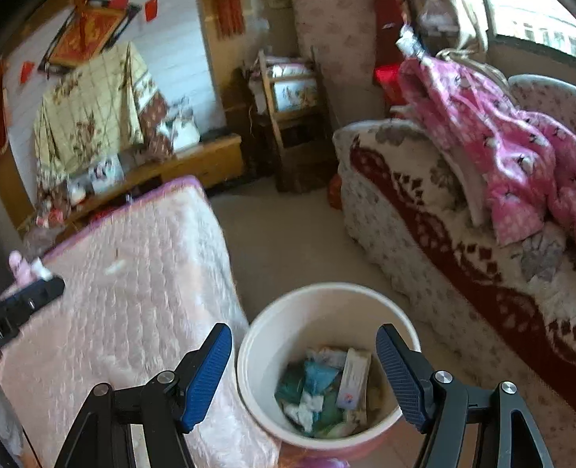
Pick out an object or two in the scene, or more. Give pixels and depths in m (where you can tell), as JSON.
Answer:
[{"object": "white round bin", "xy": [330, 363], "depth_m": 0.469}, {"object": "pink quilted table", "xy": [131, 284], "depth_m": 0.373}, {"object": "red patterned cover", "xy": [476, 268], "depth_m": 0.367}, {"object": "pink garment", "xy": [516, 153]}, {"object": "small white box", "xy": [354, 379], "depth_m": 0.399}]

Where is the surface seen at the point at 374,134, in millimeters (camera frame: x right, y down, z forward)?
(241, -291, 628)

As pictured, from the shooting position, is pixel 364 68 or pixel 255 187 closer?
pixel 364 68

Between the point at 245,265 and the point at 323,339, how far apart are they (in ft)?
2.151

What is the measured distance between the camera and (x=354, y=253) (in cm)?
99.9

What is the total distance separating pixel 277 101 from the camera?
4.170 ft

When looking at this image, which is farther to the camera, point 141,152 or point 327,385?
point 141,152

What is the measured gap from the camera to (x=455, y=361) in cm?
52.1

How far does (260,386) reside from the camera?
34.5cm

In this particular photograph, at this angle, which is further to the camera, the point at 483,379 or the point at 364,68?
the point at 364,68

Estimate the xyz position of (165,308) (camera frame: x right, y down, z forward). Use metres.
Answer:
(-0.180, 0.103, 0.313)

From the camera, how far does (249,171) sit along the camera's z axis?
5.840 ft

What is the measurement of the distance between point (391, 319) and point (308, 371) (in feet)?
0.707

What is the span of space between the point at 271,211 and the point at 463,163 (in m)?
1.097

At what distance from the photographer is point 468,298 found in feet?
1.255

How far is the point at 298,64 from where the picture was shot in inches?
47.95

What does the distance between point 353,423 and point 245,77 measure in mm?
1892

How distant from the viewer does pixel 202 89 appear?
1446 millimetres
